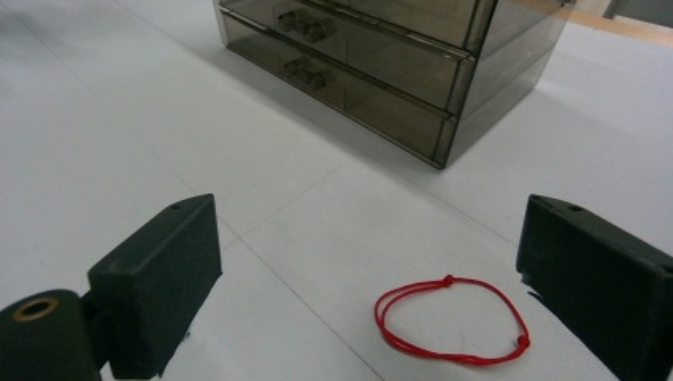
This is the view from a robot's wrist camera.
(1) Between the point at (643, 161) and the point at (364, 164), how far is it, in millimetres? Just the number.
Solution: 170
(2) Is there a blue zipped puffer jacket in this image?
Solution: no
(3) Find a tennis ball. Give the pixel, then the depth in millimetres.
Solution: not in the image
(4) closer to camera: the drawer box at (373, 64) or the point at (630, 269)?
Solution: point at (630, 269)
